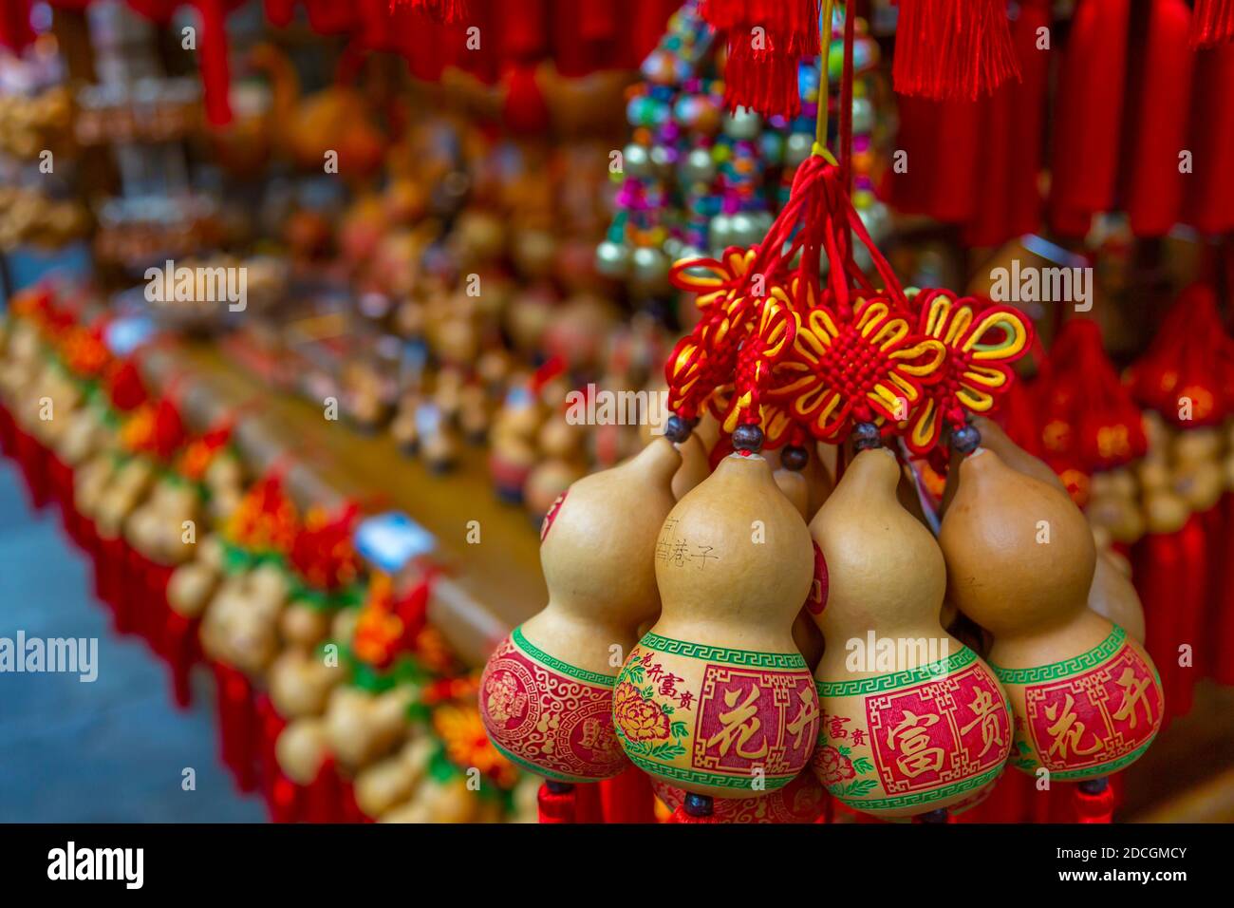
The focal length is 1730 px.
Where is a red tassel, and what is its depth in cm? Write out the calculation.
Pixel: (237, 724)
Opposite edges: (227, 665), (246, 791)
Size in pixels = √((246 − 227)² + (791 − 665)²) = 127 px
Physical size ≈ 7.1 cm
Depth = focal length × physical size / size in pixels = 1730 × 7.1 / 127 = 96.7 cm
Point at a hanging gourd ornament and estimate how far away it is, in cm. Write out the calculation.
Pixel: (895, 658)
Opposite edges: (858, 428), (928, 810)
Size in pixels = √((928 − 858)² + (810 − 428)²) = 388 px
Physical size ≈ 10.4 cm
Depth = focal length × physical size / size in pixels = 1730 × 10.4 / 388 = 46.4 cm
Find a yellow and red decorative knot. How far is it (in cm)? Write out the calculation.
Pixel: (728, 337)
Opposite edges: (726, 428), (740, 249)
Size in pixels = √((740 − 726)² + (428 − 249)²) = 180 px
Physical size ≈ 4.9 cm
Depth = focal length × physical size / size in pixels = 1730 × 4.9 / 180 = 47.1 cm
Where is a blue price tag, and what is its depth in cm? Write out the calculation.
Pixel: (393, 540)
Opposite edges: (354, 539), (436, 542)
Size in pixels = √((436 − 354)² + (542 − 539)²) = 82 px
Physical size ≈ 4.2 cm
Depth = focal length × physical size / size in pixels = 1730 × 4.2 / 82 = 88.6 cm
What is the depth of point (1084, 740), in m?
0.467
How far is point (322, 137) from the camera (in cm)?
118.2
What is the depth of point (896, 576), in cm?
45.9
